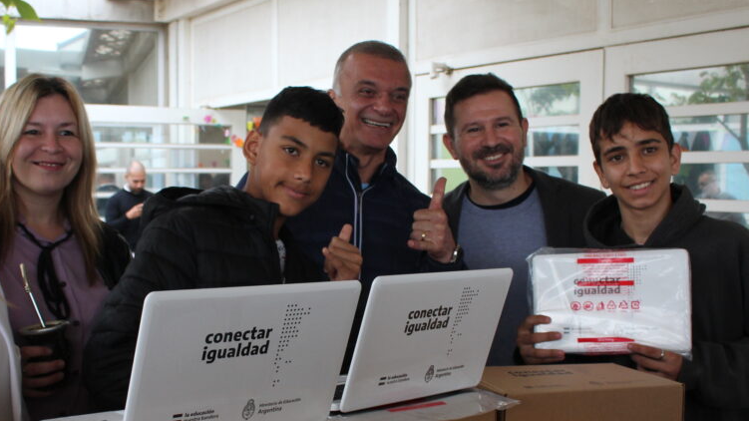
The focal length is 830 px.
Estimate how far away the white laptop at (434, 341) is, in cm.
160.0
